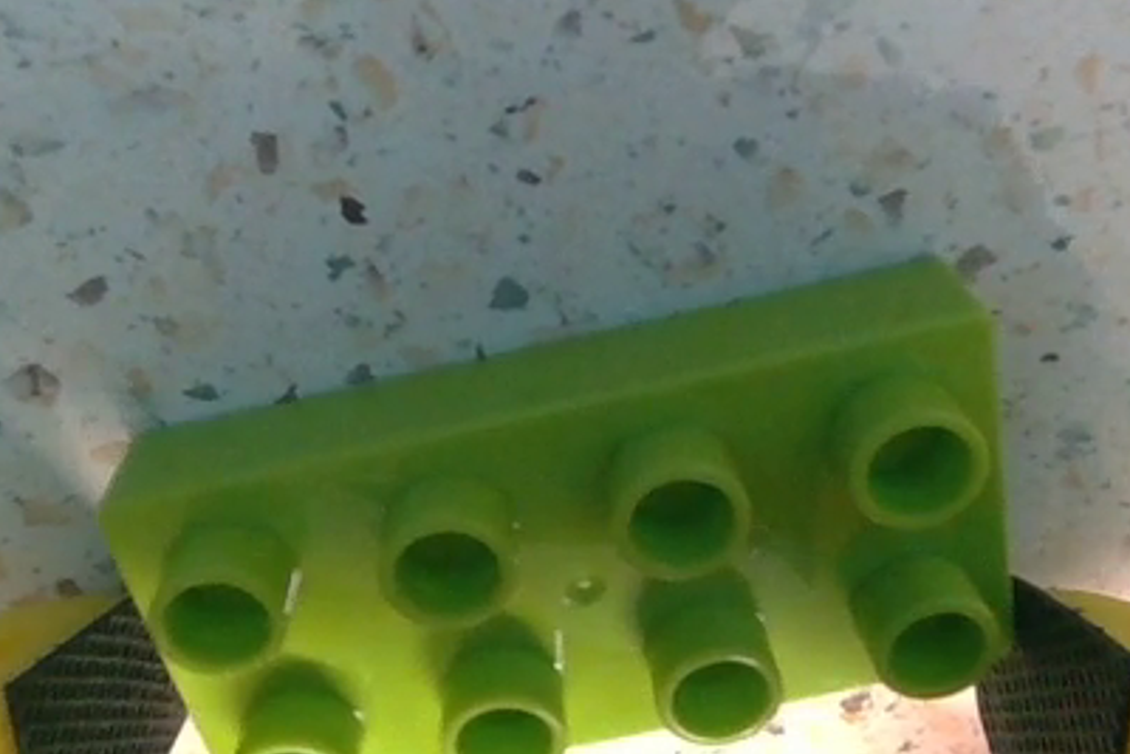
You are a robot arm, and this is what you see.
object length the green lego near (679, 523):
5.9 cm
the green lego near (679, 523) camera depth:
7.8 cm
